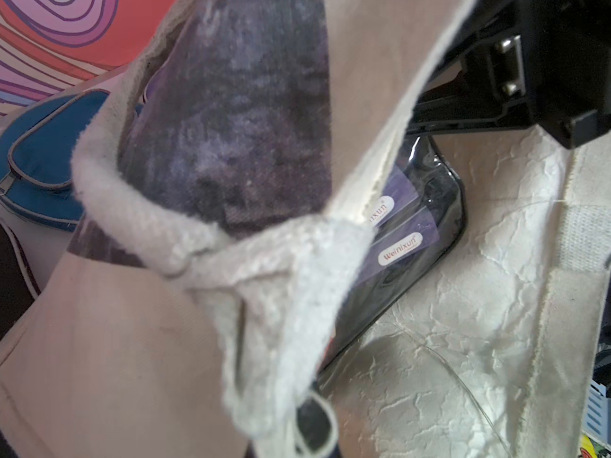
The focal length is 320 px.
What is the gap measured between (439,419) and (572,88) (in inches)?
8.41

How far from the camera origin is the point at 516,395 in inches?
9.22

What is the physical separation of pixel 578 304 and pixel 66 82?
0.66 meters

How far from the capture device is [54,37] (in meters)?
0.42

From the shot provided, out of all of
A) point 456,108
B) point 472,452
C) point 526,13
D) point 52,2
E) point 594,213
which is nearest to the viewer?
point 526,13

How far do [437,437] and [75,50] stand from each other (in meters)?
0.63

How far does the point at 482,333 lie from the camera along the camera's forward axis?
0.808 feet

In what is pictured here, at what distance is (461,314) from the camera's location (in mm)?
251

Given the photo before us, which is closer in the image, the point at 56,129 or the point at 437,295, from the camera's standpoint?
the point at 437,295

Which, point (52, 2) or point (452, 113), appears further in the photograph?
point (52, 2)

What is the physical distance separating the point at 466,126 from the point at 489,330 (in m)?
0.15

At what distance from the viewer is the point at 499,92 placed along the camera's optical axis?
148 mm

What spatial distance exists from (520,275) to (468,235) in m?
0.04

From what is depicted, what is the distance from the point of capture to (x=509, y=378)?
9.34 inches

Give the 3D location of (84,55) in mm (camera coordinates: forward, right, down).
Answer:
(465, -350, -257)

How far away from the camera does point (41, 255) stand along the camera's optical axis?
1.113 feet

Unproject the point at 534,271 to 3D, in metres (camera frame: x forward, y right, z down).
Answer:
(0.227, 0.155, 0.026)

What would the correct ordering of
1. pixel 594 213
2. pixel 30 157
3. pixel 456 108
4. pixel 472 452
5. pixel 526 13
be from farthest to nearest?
pixel 30 157 > pixel 472 452 > pixel 594 213 > pixel 456 108 > pixel 526 13

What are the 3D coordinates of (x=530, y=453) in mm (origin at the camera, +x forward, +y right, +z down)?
(224, 145, 135)

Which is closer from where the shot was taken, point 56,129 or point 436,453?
point 436,453

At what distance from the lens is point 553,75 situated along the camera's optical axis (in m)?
0.14

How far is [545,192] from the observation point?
21.2 centimetres

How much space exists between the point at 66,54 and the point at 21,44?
60mm
